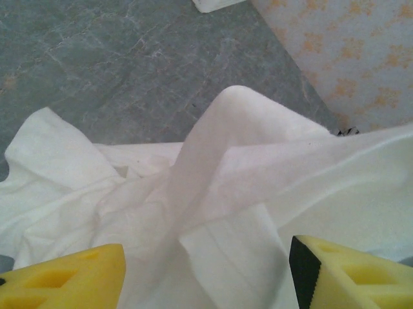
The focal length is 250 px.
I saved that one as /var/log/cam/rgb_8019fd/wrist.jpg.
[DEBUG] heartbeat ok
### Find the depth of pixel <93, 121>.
Approx. 0.318 m.

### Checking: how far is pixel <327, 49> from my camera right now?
Approx. 0.619 m.

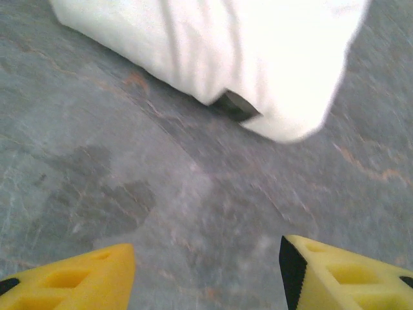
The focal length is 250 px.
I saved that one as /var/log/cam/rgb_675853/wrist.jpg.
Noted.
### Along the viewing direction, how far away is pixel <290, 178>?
Approx. 0.249 m.

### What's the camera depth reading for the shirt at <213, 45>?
Approx. 0.160 m.

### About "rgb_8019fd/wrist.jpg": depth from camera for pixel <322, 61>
Approx. 0.641 m.

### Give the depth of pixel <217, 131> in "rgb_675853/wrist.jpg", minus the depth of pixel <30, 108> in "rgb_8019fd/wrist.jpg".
-0.069 m.

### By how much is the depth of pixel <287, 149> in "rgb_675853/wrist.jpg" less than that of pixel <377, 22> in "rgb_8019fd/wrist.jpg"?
0.287 m.

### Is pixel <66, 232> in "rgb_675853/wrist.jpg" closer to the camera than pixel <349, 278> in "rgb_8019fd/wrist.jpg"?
Nope.

